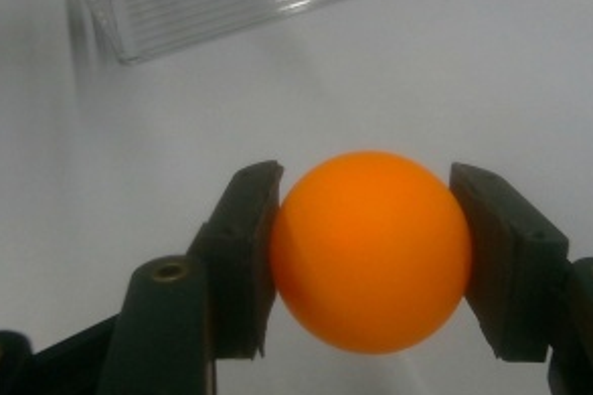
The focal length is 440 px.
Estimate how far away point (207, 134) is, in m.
0.217
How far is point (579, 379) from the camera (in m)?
0.063
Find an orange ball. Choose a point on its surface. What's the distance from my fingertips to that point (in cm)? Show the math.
Where the fingertips would meet: pixel (357, 191), depth ≈ 11.2 cm
Orange ball: pixel (369, 240), depth ≈ 7.6 cm
Ahead = object depth − fingertip depth = 7.6 − 11.2 = -3.6 cm
Right of the fingertips ≈ -0.1 cm
Down from the fingertips ≈ 0.6 cm
Distance = √(ahead² + right² + down²) = √((-3.6)² + (-0.1)² + 0.6²) = 3.7 cm
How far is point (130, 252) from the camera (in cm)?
18.1
